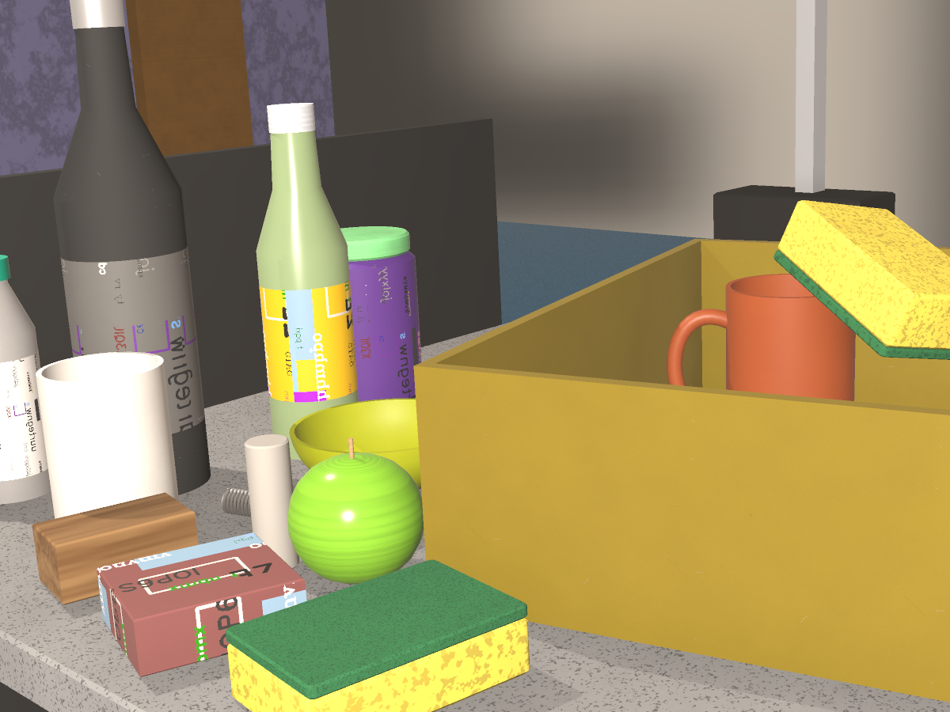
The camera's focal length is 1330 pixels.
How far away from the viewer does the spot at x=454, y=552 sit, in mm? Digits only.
637
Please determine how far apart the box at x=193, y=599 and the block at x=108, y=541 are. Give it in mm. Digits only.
97
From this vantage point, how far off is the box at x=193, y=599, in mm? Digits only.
601
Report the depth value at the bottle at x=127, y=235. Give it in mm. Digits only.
780
